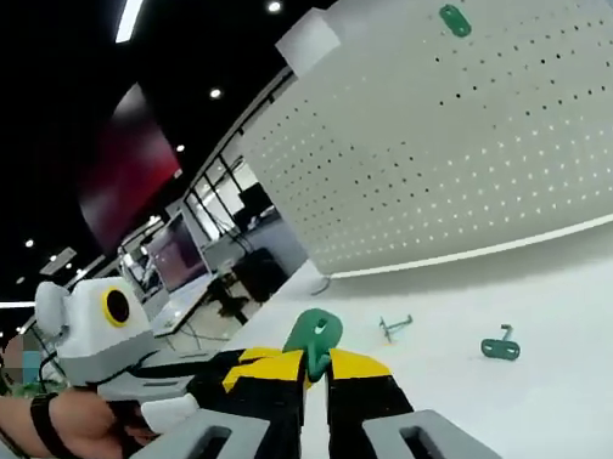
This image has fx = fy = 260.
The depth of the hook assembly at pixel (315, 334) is 12 cm.
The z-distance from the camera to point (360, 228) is 45 cm.
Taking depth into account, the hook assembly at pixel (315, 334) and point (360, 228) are 35 cm apart.
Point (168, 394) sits 9 cm from the camera.
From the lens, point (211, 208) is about 590 cm away.
